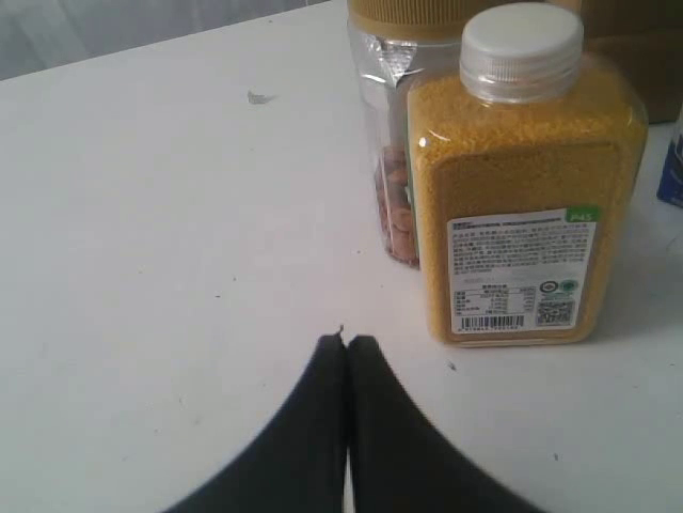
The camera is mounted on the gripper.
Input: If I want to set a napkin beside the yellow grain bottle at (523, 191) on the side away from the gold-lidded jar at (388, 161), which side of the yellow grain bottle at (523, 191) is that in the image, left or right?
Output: right
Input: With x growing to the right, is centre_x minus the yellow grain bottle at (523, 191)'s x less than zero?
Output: yes
